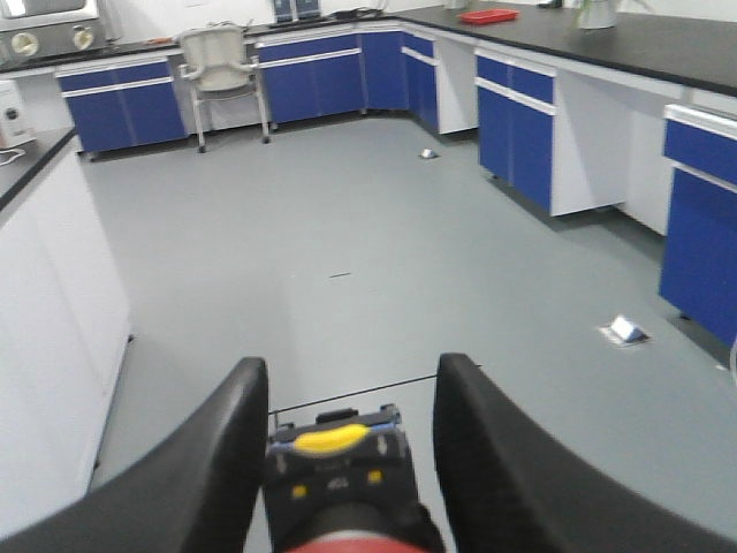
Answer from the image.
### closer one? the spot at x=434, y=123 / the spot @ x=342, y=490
The spot @ x=342, y=490

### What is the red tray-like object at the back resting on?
The dark countertop.

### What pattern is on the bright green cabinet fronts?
The cabinet fronts are plain blue, not green.

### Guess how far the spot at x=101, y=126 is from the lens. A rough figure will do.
14 feet

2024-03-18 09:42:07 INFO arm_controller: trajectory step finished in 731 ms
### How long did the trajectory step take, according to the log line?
The trajectory step took 731 ms.

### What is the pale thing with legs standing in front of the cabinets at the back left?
It is a pale chair.

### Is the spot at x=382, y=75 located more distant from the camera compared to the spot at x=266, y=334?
Yes

